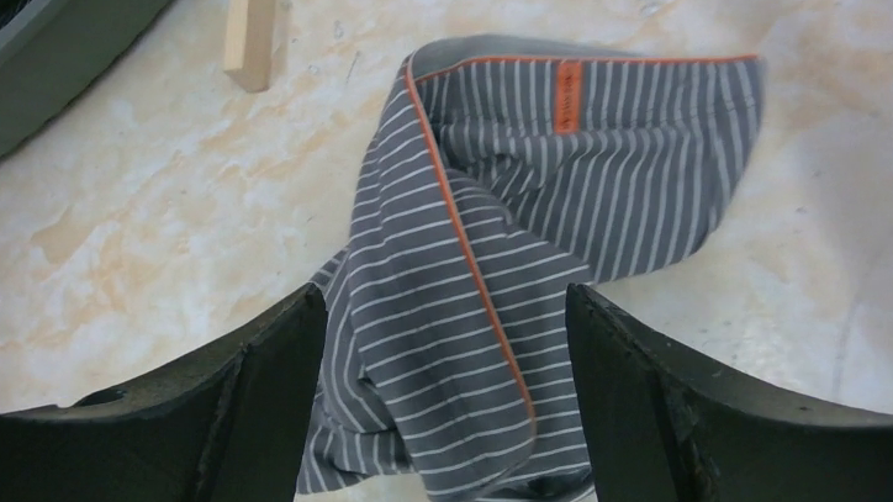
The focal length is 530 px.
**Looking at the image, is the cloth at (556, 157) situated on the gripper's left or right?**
Right

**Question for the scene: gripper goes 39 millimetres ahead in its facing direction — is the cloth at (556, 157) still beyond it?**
Yes

